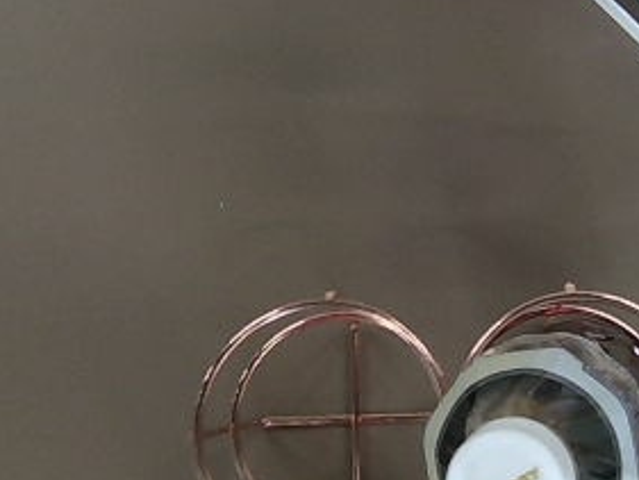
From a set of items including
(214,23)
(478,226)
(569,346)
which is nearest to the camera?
(569,346)

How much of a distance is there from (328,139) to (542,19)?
0.116 m

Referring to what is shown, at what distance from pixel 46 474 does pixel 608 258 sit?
26.7 cm

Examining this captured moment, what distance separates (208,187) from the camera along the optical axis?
19.64 inches

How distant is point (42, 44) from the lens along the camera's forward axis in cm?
51.9

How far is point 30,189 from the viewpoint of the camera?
510mm

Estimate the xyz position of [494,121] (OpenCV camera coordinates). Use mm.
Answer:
(81, -55, 485)

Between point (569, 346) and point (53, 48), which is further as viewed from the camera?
point (53, 48)

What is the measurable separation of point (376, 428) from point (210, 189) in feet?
0.436

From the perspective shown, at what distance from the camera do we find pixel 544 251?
473 millimetres

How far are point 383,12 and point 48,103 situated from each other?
0.529ft

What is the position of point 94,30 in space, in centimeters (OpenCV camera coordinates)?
(-10.5, -9.9, 51.7)

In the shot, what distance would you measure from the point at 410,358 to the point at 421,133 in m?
0.104

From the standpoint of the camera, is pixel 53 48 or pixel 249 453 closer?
pixel 249 453

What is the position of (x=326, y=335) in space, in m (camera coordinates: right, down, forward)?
(0.003, 0.043, 0.482)

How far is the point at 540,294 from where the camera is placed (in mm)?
470

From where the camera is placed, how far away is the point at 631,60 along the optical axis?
0.479 m

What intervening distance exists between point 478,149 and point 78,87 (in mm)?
189

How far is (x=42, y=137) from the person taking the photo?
513 millimetres

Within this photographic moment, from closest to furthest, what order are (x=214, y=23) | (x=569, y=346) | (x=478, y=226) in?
(x=569, y=346) → (x=478, y=226) → (x=214, y=23)

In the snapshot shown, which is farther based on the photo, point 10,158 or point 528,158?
point 10,158

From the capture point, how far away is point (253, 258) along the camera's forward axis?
49.1 cm

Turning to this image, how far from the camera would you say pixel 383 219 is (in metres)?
0.485
